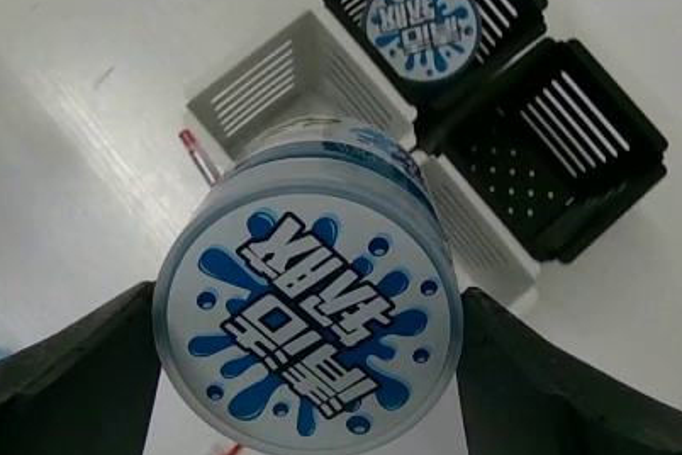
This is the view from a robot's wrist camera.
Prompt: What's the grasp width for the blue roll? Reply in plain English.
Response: The blue roll is roughly 0.062 m across.

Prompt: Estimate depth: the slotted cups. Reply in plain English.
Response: The slotted cups appears at a camera distance of 0.341 m.

